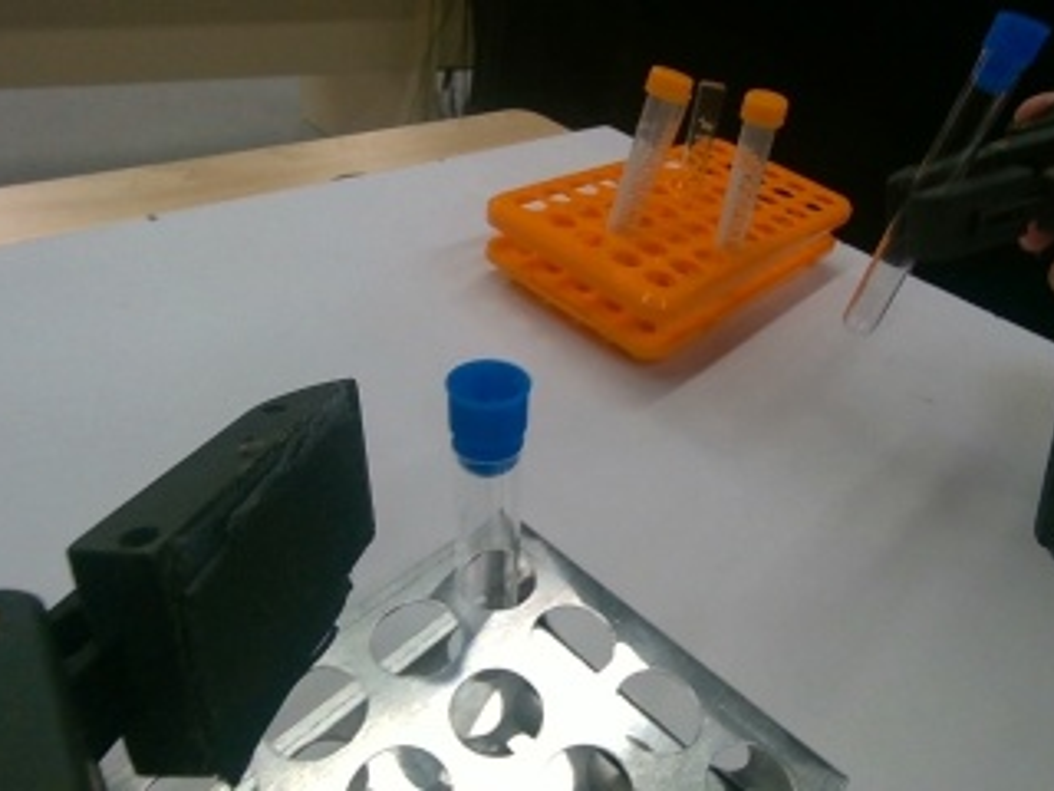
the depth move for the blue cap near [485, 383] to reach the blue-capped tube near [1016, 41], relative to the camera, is farther
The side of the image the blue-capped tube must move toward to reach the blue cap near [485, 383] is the left.
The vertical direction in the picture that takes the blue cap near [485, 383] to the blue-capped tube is up.
